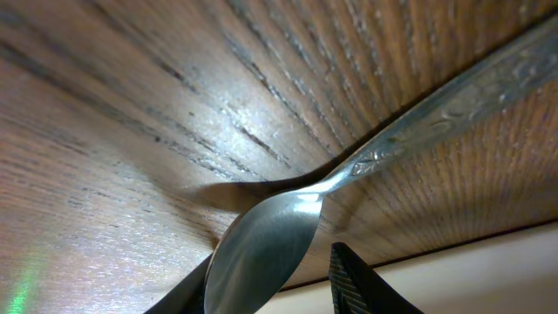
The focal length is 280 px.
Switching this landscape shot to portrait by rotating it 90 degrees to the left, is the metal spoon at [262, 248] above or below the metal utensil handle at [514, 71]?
below
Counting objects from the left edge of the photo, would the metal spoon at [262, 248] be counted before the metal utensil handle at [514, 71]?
yes
